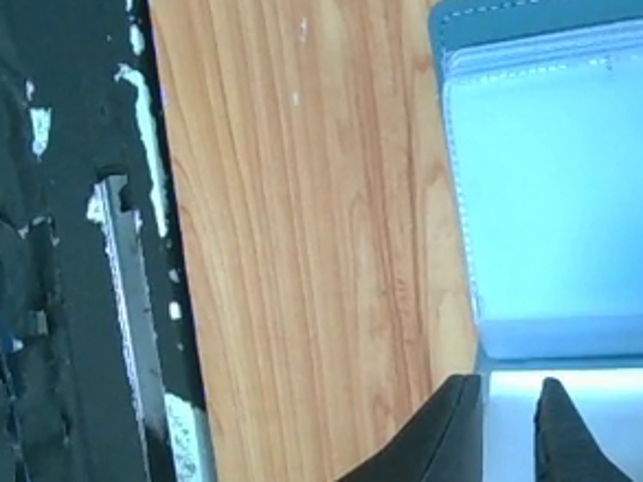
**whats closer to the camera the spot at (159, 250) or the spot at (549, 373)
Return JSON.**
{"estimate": "spot at (549, 373)"}

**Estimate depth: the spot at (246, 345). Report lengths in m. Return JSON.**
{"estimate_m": 0.256}

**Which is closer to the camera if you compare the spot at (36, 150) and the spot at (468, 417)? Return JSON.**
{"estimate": "spot at (468, 417)"}

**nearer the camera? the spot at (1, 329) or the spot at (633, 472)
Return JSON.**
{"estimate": "spot at (633, 472)"}

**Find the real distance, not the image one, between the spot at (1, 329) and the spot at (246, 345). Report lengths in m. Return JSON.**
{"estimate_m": 0.082}

